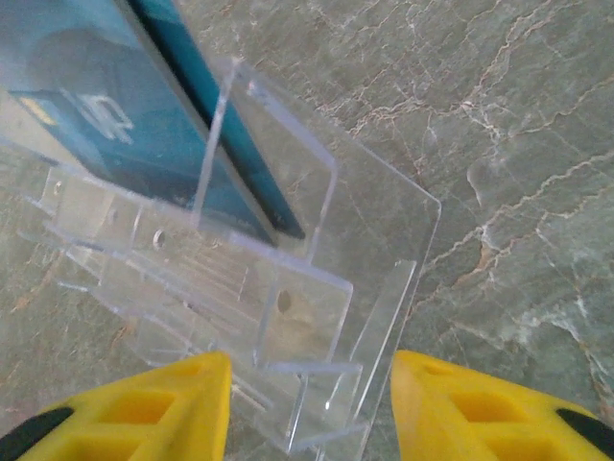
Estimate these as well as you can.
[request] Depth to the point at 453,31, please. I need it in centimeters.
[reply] Depth: 13.5 cm.
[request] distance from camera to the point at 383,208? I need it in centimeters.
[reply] Its depth is about 14.0 cm.
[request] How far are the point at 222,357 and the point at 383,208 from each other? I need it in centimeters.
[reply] They're about 8.1 cm apart.
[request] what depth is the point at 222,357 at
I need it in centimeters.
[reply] 8.6 cm.
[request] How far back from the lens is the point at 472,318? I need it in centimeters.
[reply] Roughly 11.8 cm from the viewpoint.
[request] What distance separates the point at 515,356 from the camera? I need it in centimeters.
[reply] About 11.0 cm from the camera.
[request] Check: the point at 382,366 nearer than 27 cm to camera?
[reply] yes
